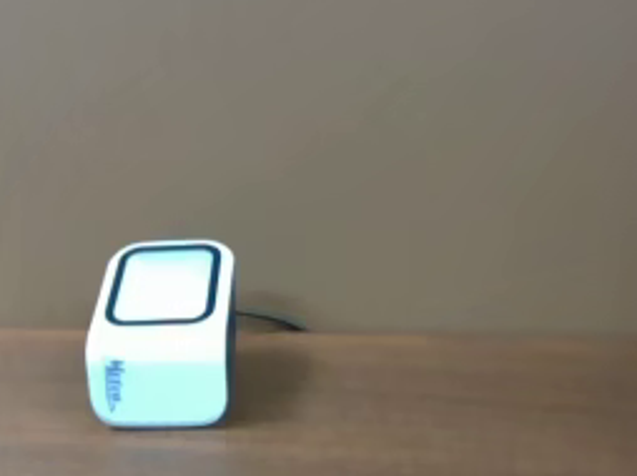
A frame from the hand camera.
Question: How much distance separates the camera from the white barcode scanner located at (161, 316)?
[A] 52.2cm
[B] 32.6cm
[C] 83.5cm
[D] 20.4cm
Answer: A

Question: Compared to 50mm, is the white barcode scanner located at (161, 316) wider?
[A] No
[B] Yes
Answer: B

